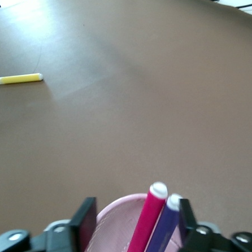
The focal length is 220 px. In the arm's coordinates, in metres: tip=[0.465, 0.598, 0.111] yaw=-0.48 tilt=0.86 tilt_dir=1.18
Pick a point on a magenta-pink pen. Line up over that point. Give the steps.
Magenta-pink pen: at (144, 225)
Spot straight below the gripper: (141, 216)
Gap right in the image ≈ 0.002 m
Gap up in the image ≈ -0.006 m
Image right, in the arm's axes = (cos(yaw), sin(yaw)) = (cos(-0.48), sin(-0.48)) = (0.887, -0.462)
Image up, in the arm's axes = (-sin(yaw), cos(yaw)) = (0.462, 0.887)
Move = gap right × image right + gap up × image up = 0.002 × (0.887, -0.462) + (-0.006) × (0.462, 0.887) = (-0.001, -0.006) m
New position = tip + move = (0.465, 0.598) + (-0.001, -0.006) = (0.464, 0.592) m
Distance to move = √((-0.001)² + (-0.006)²) = 0.006 m
Lined up before the move (within 0.02 m)? 0.006 < 0.02, so yes
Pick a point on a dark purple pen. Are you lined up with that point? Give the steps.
Dark purple pen: at (161, 230)
Spot straight below the gripper: (141, 216)
Gap right in the image ≈ 0.015 m
Gap up in the image ≈ -0.010 m
Image right, in the arm's axes = (cos(yaw), sin(yaw)) = (cos(-0.48), sin(-0.48)) = (0.887, -0.462)
Image up, in the arm's axes = (-sin(yaw), cos(yaw)) = (0.462, 0.887)
Move = gap right × image right + gap up × image up = 0.015 × (0.887, -0.462) + (-0.010) × (0.462, 0.887) = (0.009, -0.016) m
New position = tip + move = (0.465, 0.598) + (0.009, -0.016) = (0.474, 0.582) m
Distance to move = √(0.009² + (-0.016)²) = 0.018 m
Lined up (within 0.02 m)? 0.018 < 0.02, so yes
